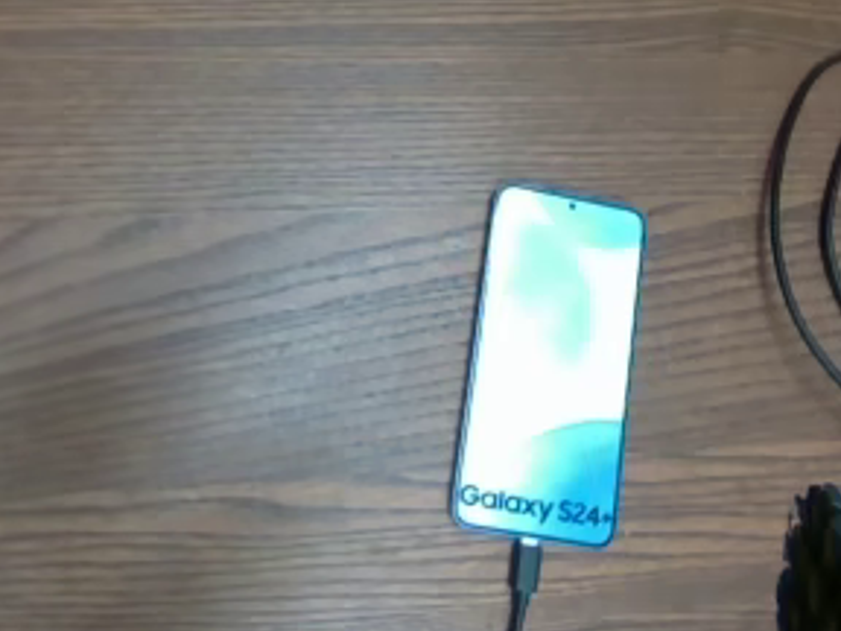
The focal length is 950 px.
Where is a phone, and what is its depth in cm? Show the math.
Position in the image: (562, 270)
Opposite edges: (531, 536), (576, 197)
Apparent size = √((576 - 531)² + (536 - 197)²) = 342 px
Actual size ≈ 15.7 cm
Distance from the camera = focal length × actual size / apparent size = 950 × 15.7 / 342 = 43.6 cm
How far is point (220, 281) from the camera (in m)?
0.430
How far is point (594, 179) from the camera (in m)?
0.466
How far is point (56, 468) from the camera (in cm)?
40.3
